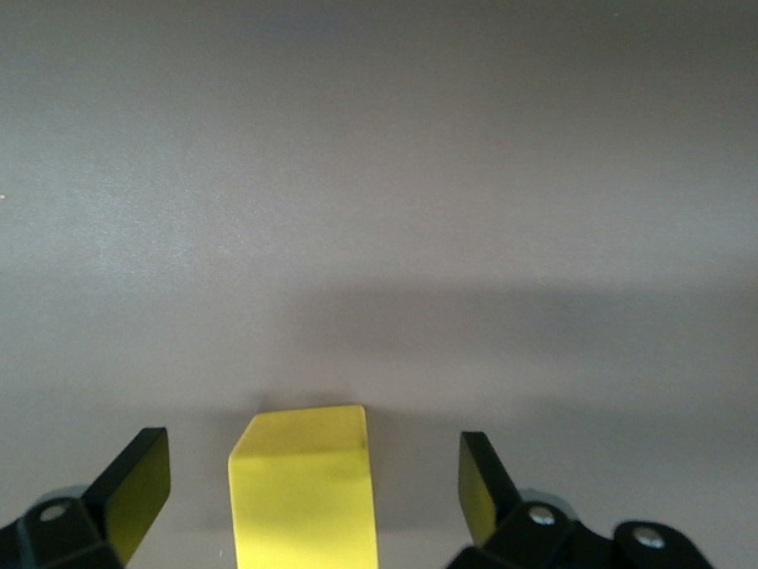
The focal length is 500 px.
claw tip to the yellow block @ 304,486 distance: 1.7cm
